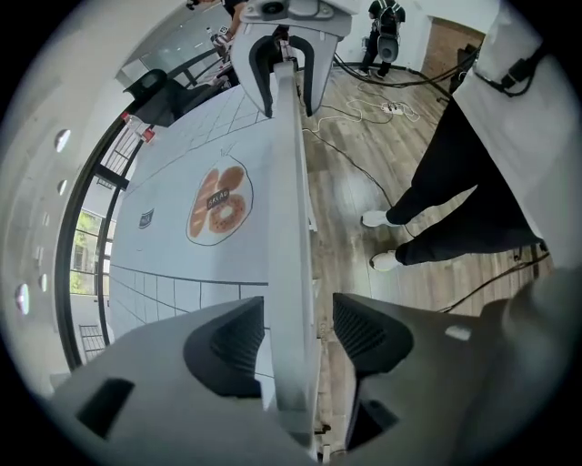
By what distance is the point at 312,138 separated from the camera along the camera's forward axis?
1.17m

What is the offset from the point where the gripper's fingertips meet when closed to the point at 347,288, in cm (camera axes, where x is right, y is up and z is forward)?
(33.3, -31.1, 69.5)

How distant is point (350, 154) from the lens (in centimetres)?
103.8

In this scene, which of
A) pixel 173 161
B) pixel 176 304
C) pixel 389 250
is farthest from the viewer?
pixel 389 250

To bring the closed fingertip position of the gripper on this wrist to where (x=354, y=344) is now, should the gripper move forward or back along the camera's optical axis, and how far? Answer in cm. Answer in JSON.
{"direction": "back", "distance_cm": 2.8}

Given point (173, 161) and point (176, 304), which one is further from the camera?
point (173, 161)

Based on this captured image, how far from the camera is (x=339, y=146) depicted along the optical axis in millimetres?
1079

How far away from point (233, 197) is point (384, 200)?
1031 millimetres

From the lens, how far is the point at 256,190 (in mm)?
195

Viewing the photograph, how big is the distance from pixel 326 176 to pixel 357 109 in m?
1.06

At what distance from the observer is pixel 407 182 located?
87.1 centimetres

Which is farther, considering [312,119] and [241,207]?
[312,119]

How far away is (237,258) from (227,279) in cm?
3.2

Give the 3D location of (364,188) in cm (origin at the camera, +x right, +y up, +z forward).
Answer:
(52.4, 32.2, 94.0)

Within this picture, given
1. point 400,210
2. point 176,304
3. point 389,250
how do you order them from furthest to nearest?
point 389,250 > point 400,210 > point 176,304

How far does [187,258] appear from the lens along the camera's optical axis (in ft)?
0.63

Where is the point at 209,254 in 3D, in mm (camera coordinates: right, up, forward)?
(-126, -34, 184)

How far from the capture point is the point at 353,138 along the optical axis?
3.524 ft

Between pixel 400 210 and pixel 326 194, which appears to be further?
pixel 326 194

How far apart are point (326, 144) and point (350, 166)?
0.33 meters

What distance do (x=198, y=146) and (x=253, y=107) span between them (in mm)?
171

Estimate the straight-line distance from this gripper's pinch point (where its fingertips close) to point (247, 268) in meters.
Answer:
0.09

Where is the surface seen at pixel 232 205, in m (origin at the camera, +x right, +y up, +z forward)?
(-0.095, 0.041, 0.198)

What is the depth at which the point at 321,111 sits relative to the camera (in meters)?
1.26

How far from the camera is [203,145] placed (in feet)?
0.89

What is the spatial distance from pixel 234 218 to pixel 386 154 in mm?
1351

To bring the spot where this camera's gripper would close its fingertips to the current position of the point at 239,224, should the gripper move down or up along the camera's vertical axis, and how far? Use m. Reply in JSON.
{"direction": "up", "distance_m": 0.064}
